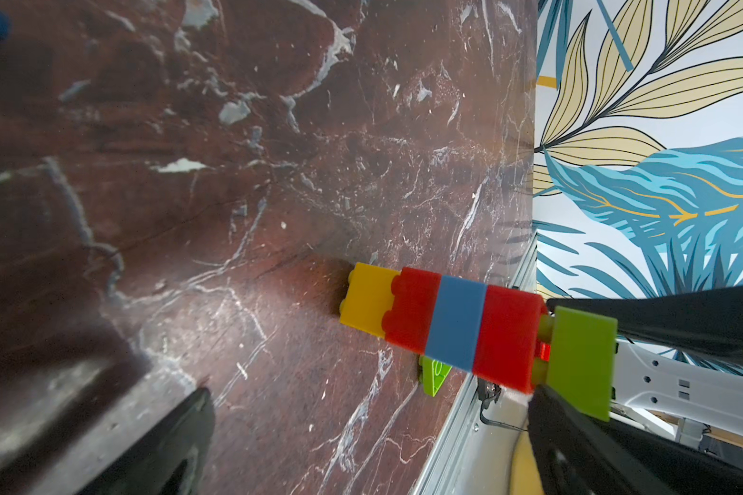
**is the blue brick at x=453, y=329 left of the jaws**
no

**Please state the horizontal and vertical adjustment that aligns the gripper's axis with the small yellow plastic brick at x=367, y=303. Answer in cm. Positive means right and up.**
-0.2, -2.3

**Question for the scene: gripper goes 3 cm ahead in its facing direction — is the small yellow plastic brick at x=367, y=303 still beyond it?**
yes

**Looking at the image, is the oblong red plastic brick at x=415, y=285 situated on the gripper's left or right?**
right

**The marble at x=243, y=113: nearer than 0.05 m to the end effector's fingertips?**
no

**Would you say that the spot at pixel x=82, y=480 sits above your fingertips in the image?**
no

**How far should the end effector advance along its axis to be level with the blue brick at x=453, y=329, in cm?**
3.5

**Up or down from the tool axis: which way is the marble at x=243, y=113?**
up

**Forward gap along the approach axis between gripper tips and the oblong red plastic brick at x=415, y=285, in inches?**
2.3

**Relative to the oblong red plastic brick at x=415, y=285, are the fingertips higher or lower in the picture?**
lower

